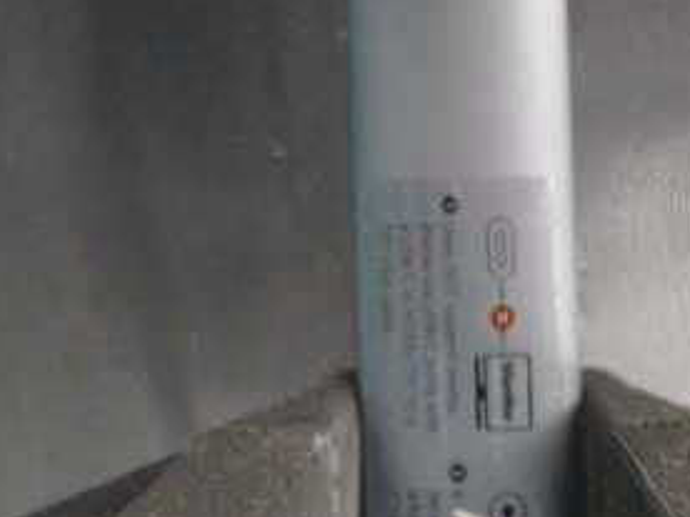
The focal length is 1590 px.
Could you estimate how far the point at column 468, row 428 is from the camera? Use a full sentence. Answer: Along the camera's viewing axis, the point at column 468, row 428 is 14.6 centimetres out.
Check whether the point at column 688, row 248 lies at a greater depth than the point at column 433, row 18. Answer: yes
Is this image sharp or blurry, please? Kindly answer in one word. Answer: Blurry
which is nearer, the point at column 508, row 400 or the point at column 626, row 28
Use a full sentence. Answer: Of the point at column 626, row 28 and the point at column 508, row 400, the one nearer the lens is the point at column 508, row 400.
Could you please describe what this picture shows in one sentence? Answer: A pale, smooth-sided object with a printed label lies on a grey surface between two dark, rough-textured gripper fingers.
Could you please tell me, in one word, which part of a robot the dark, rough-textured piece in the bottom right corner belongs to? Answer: Gripper
From the camera's point of view, is the point at column 413, row 6 or the point at column 118, row 298 farther away? Use a full sentence. Answer: Depth comparison of the point at column 118, row 298 and the point at column 413, row 6: the farther is the point at column 118, row 298.
